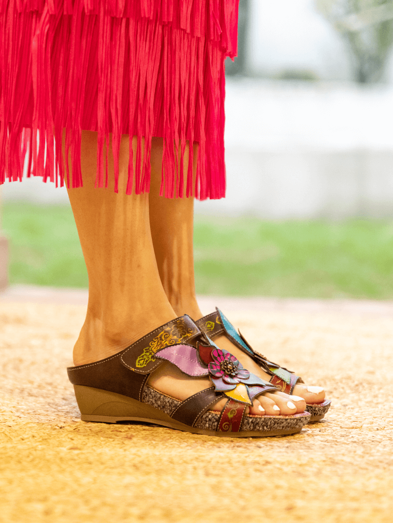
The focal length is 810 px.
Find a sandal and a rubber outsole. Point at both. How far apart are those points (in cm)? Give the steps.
Sandal: pixel (193, 413), depth: about 79.8 cm
Rubber outsole: pixel (152, 415), depth: about 82.6 cm
Difference across the image: about 4.2 cm
Depth difference = 82.6 - 79.8 = 2.8 cm
Straight-line distance = sqrt(difference across the image^2 + depth difference^2) = sqrt(4.2^2 + 2.8^2) = 5.0 cm
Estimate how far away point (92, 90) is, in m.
0.802
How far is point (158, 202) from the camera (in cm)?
91.9
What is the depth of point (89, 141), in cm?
82.6
